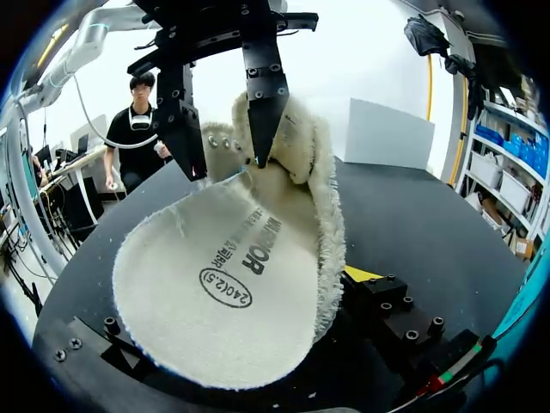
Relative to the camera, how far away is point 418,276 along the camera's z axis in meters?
0.110

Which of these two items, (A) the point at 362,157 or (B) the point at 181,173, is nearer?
(B) the point at 181,173

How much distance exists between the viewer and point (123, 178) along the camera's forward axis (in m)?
0.918

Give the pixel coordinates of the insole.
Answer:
[224,275]

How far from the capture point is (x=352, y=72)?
1.045 metres

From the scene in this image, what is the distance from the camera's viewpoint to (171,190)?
0.242 metres

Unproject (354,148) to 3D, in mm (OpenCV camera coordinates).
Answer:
(169, -119, 351)

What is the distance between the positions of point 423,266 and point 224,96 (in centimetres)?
157.7

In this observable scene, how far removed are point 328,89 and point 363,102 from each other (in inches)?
43.36

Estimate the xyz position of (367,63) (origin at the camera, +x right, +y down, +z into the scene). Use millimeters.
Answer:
(733, -1126, 981)

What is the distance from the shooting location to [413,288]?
3.98 inches

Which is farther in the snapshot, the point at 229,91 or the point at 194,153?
the point at 229,91

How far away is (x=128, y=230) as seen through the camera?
0.158 metres

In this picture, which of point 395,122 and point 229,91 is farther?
point 229,91

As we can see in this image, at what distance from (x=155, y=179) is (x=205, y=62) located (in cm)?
141.1

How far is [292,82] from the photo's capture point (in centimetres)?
114.1

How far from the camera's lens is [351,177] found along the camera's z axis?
29.0 centimetres

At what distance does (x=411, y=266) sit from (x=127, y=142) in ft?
4.700
